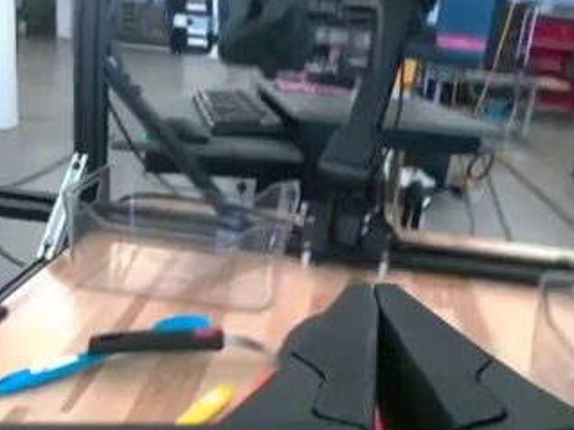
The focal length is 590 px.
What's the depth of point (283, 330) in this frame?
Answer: 63 centimeters
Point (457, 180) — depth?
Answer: 398 centimeters
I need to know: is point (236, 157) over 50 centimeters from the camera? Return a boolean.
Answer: True
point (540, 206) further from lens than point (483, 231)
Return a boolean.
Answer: True
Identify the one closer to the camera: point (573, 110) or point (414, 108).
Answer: Point (414, 108)
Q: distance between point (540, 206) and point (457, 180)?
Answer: 70 centimeters
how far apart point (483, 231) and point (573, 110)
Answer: 233 centimeters
